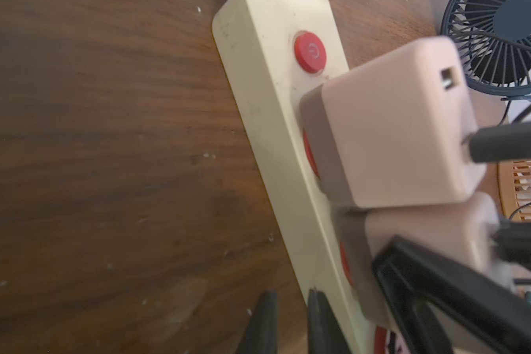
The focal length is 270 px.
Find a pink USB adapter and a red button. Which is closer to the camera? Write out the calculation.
Pink USB adapter: at (395, 121), depth: about 8.6 cm
Red button: at (309, 52), depth: about 11.1 cm
Comparison: 8.6 < 11.1
Answer: pink USB adapter
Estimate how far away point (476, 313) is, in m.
0.07
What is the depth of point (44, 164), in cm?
7.8
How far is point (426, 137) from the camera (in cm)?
8.1
